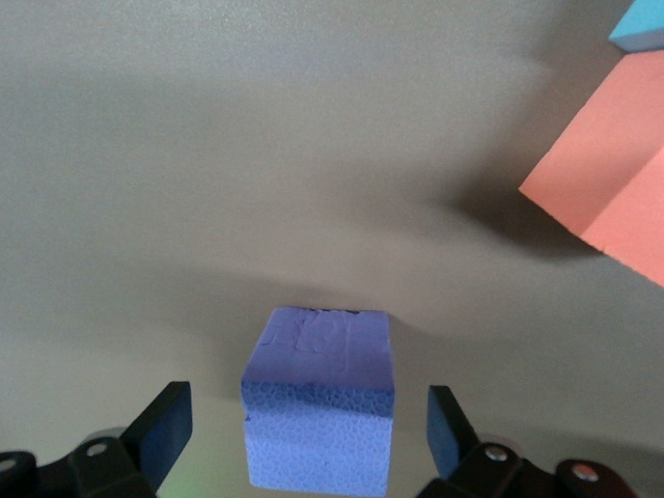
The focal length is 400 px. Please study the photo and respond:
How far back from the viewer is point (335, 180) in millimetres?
181

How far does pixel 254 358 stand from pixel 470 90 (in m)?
0.141

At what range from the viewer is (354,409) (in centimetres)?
15.4

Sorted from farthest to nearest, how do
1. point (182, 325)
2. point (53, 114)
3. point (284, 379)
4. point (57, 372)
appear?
1. point (57, 372)
2. point (182, 325)
3. point (53, 114)
4. point (284, 379)

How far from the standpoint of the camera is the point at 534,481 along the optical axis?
101mm

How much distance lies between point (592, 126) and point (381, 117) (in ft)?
0.262

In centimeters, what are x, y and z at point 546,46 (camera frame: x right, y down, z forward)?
(8.2, -8.0, 15.5)

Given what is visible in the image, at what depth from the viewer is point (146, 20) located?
0.162 meters

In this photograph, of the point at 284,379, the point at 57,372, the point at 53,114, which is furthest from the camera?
the point at 57,372

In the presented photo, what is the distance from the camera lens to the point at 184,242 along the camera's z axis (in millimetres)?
199

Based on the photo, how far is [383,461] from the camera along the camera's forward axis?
16.3 centimetres

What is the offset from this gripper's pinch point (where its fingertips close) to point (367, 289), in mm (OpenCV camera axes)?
(27, -44, 37)

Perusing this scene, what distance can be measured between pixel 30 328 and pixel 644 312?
1.073 ft

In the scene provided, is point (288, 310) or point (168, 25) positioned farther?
point (288, 310)

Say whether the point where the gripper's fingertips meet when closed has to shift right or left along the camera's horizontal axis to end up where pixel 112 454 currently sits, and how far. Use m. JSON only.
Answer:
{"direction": "left", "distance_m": 0.047}

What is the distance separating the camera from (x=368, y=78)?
0.538 feet

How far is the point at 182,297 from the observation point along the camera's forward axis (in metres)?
0.212

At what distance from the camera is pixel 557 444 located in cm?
22.8

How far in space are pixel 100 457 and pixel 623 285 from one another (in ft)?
0.715

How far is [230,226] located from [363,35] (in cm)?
10.2

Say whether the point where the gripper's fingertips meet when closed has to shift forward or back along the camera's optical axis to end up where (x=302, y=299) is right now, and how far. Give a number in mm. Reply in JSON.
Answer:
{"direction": "forward", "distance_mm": 42}

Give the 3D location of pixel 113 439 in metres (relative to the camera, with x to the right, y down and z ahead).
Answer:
(-0.061, 0.051, 0.110)

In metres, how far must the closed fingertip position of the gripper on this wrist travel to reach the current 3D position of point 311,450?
0.018

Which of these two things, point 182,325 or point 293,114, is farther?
point 182,325

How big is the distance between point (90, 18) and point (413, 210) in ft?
0.517

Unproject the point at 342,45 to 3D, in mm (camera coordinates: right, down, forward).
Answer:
(3, -83, 160)

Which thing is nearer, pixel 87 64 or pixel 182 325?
pixel 87 64
